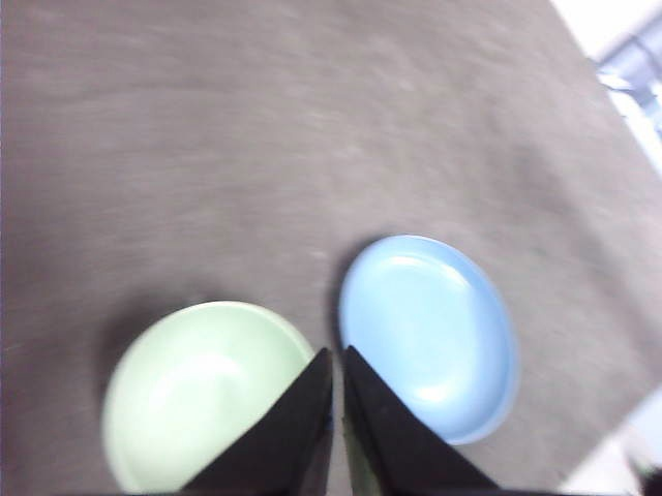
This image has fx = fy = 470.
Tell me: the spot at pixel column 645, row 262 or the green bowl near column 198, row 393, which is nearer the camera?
The green bowl near column 198, row 393
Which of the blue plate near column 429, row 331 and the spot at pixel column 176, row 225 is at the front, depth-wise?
The spot at pixel column 176, row 225
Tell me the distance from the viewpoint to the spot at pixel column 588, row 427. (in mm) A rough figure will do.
Roughly 516 mm
